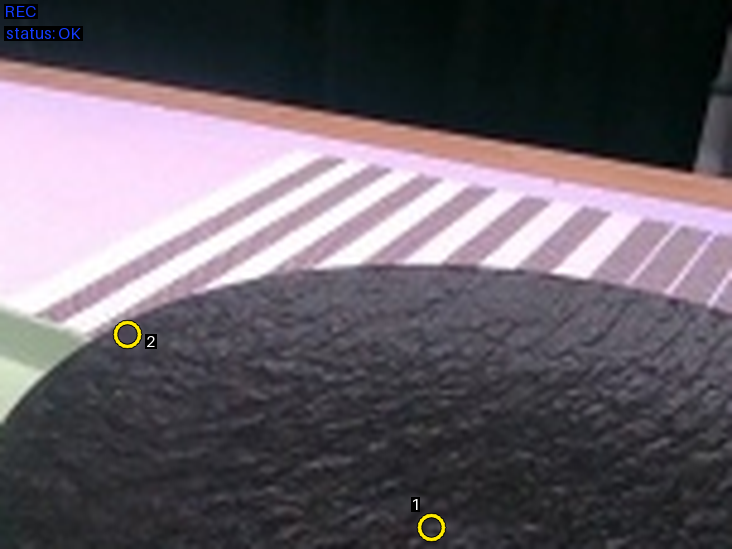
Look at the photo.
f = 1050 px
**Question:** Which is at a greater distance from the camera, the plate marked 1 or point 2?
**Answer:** Point 2

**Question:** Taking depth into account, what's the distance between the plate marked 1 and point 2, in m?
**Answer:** 0.093 m

